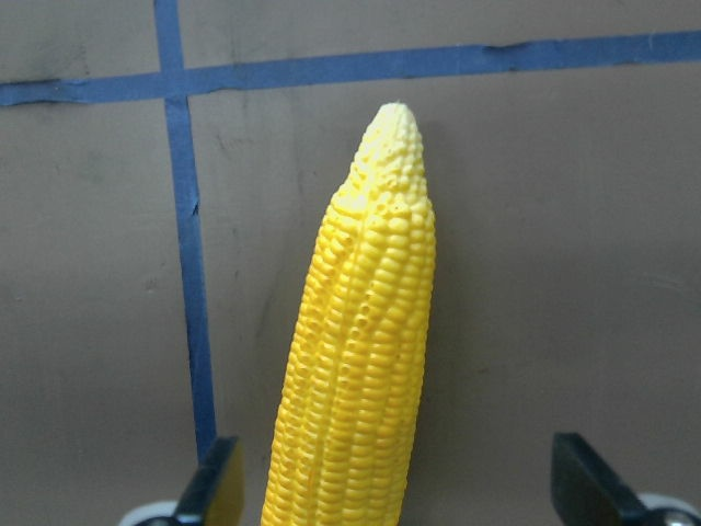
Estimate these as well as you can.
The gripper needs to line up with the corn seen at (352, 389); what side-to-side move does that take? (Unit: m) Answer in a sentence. The lateral move that lines the hand up with the corn is 0.013 m to the left.
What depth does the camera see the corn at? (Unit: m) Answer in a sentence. Looking through the camera, the corn is about 0.162 m away.
